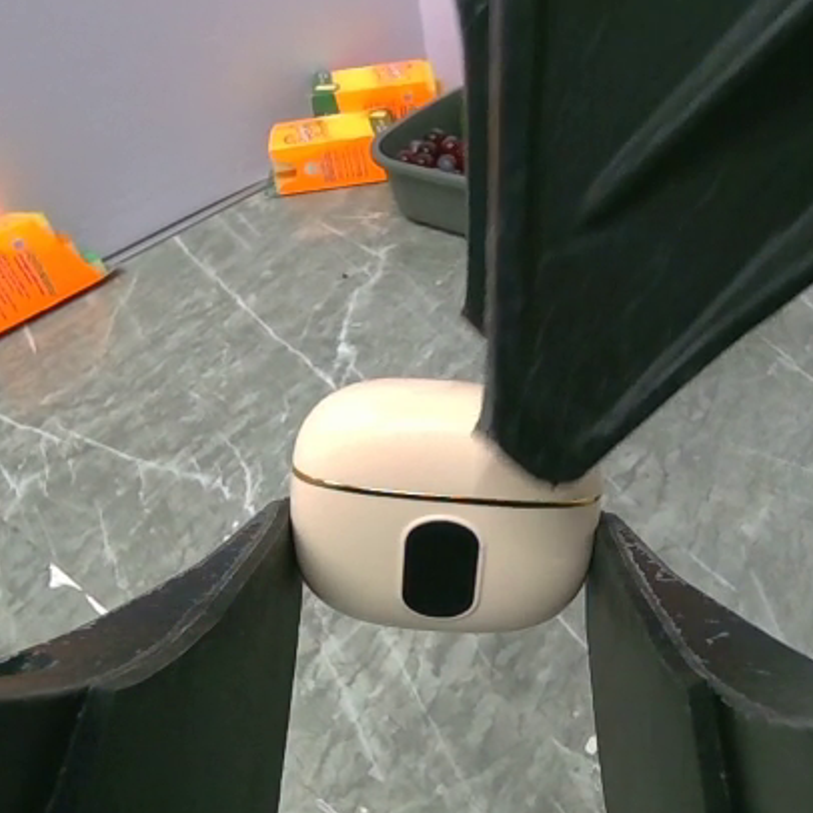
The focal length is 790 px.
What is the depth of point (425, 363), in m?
0.534
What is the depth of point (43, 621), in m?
0.400
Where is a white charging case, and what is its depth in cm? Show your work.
Location: (419, 529)
Endpoints: (290, 496), (598, 514)
Size in the image = sqrt((598 - 290)^2 + (514 - 496)^2) = 309 px
True size ≈ 5.1 cm
Distance from the camera = focal length * true size / size in the image = 790 * 5.1 / 309 = 13.0 cm
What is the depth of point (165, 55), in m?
0.687
